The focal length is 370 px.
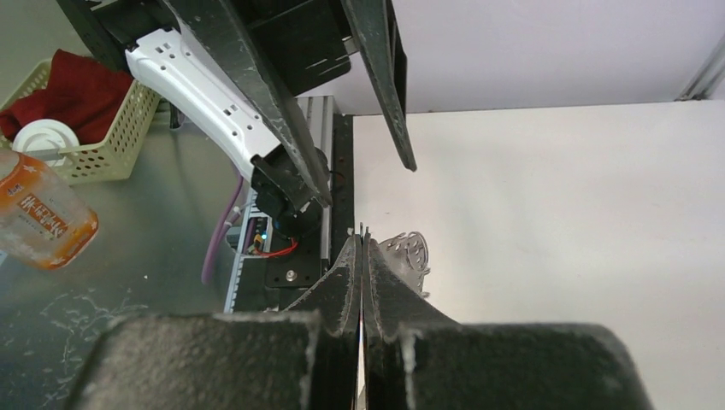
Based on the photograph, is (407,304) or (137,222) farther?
(137,222)

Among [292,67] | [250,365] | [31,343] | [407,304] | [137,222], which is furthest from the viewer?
[137,222]

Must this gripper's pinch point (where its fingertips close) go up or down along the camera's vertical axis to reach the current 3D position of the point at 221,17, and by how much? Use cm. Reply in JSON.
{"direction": "up", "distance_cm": 9.1}

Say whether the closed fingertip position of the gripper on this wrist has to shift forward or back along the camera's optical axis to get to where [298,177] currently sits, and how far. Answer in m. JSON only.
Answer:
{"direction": "forward", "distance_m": 0.271}

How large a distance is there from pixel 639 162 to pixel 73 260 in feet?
2.873

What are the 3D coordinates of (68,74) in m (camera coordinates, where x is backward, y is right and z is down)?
(-0.658, -0.536, -0.235)

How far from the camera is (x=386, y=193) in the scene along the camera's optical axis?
576 millimetres

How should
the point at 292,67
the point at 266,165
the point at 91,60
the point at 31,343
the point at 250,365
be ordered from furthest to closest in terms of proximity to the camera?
1. the point at 91,60
2. the point at 31,343
3. the point at 266,165
4. the point at 292,67
5. the point at 250,365

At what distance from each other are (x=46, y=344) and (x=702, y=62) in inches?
45.12

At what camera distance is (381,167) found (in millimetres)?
612

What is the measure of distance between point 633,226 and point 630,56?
14.44 inches

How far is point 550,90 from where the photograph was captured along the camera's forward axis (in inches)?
28.91

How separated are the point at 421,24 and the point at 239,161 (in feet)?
1.334

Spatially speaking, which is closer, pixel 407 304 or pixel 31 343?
pixel 407 304

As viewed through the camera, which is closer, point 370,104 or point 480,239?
point 480,239

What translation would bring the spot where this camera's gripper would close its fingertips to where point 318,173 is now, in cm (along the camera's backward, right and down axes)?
(-2.2, -2.0, -3.1)

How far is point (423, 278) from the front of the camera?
0.476 meters

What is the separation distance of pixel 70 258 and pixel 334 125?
1.486 ft

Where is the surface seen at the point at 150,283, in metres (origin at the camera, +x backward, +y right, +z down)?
(-0.486, -0.287, 0.104)

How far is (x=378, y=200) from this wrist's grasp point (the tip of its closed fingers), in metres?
0.420

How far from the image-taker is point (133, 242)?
1.732 ft

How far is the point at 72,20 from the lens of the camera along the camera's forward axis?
380mm

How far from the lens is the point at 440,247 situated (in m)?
0.511

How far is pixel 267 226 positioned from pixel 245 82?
403mm

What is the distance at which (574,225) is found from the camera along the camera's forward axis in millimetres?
528

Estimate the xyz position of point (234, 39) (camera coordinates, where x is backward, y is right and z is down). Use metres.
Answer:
(-0.149, -0.053, -0.067)

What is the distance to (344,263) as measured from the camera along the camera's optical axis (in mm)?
112
